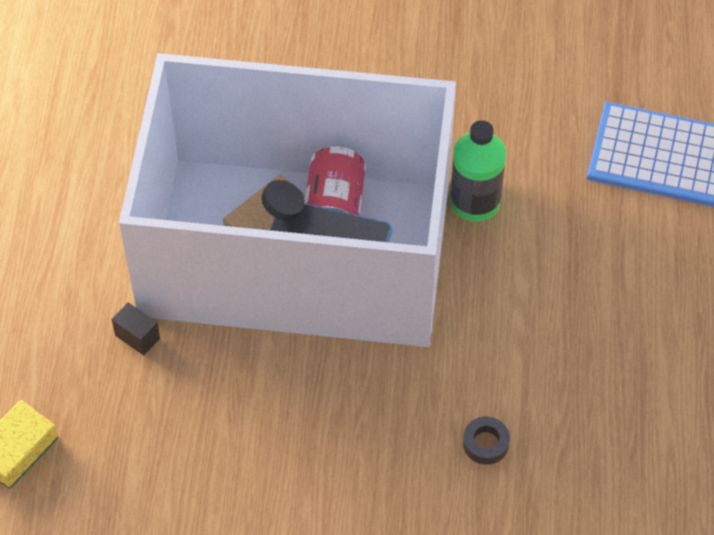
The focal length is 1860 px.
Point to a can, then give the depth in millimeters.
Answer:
(336, 179), 2402 millimeters

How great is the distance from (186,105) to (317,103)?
0.574 feet

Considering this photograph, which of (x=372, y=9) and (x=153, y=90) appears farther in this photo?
(x=372, y=9)

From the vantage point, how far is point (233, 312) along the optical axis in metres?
2.364

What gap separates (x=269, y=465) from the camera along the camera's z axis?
229.0 cm

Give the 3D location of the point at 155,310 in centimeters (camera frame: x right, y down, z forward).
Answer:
(-25.9, 5.6, 238.4)

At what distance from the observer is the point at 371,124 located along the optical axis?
240.9 cm

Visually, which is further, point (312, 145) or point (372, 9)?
point (372, 9)

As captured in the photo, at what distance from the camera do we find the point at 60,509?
2.258 metres

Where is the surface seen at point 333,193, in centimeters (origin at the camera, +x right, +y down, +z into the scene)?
(-3.0, -9.6, 238.9)

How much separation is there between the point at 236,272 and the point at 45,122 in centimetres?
45.5

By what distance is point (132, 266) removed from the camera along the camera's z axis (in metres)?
2.297

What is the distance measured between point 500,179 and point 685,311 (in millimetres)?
295

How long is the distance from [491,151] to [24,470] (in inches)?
27.99

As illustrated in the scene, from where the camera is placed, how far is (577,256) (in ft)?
8.043

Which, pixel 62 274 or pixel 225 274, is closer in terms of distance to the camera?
pixel 225 274

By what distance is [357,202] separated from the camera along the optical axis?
7.894ft

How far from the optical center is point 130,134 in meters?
2.559
